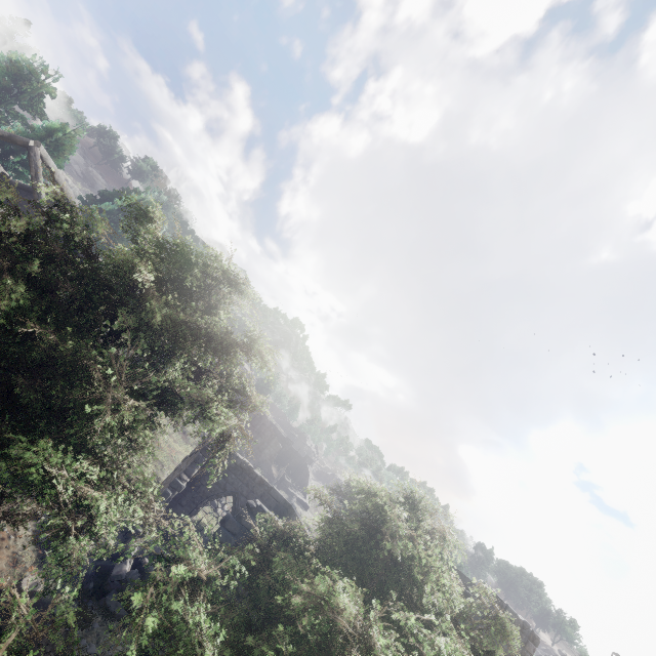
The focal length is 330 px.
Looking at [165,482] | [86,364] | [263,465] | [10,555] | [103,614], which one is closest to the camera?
[86,364]

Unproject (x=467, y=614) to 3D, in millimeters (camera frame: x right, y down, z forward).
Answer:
(3098, 6343, 7262)

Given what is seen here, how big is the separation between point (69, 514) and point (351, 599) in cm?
409

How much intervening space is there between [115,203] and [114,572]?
32.8 m

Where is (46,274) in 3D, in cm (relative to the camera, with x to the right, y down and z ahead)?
(-509, -97, 593)

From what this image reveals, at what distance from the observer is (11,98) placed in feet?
88.4

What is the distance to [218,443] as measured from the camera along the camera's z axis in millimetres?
7258

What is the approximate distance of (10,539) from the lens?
29.7 ft

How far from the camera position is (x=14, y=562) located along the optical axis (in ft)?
28.5

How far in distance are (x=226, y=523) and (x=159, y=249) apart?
356 inches

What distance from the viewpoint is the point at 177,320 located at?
7395 mm

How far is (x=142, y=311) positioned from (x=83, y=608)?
876cm

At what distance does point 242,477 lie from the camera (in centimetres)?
1656

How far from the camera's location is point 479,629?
7.62 metres

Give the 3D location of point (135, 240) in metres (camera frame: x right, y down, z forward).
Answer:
(-5.66, -2.58, 9.66)

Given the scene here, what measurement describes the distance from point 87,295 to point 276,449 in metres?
42.4

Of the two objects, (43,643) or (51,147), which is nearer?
(43,643)

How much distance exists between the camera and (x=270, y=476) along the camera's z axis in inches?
1807

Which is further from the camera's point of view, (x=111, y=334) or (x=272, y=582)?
(x=111, y=334)

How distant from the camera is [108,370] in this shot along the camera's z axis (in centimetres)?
534

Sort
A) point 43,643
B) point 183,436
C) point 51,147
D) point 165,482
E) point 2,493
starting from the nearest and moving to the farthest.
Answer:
point 2,493, point 43,643, point 165,482, point 51,147, point 183,436

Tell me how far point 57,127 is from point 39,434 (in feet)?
91.4

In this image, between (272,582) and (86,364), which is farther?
(272,582)
